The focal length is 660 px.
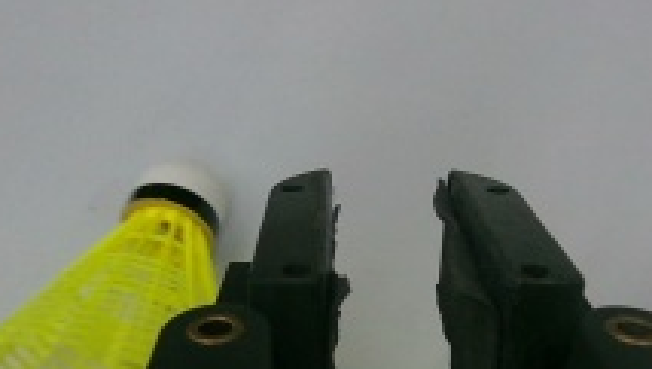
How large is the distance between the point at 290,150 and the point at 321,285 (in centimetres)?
12.4

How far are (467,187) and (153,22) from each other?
17.1 centimetres

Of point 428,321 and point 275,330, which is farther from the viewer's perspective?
point 428,321

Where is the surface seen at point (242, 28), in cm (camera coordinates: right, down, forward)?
(-2.9, -5.3, 23.4)

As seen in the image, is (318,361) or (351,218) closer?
(318,361)

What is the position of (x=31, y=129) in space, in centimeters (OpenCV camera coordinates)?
(-10.1, -1.8, 23.1)

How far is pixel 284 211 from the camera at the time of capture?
10.2 centimetres

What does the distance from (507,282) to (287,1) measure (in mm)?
176

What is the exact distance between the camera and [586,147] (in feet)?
0.610

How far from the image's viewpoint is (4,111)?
0.237 m

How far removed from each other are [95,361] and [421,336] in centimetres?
8.9

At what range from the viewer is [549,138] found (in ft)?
0.622

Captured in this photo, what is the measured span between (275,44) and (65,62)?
7.8cm

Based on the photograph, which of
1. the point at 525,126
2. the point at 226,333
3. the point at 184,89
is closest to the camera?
the point at 226,333

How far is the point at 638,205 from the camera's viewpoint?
0.175m

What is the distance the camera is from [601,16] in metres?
0.206

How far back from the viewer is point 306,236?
93mm

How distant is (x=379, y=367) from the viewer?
167 millimetres

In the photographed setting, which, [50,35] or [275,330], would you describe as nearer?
[275,330]

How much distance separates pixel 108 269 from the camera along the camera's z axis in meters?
0.177

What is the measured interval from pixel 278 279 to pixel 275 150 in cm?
12.7

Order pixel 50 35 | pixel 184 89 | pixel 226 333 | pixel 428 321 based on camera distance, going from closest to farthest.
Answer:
pixel 226 333 < pixel 428 321 < pixel 184 89 < pixel 50 35

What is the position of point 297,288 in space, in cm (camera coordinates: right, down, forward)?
(-0.4, 1.3, 8.2)
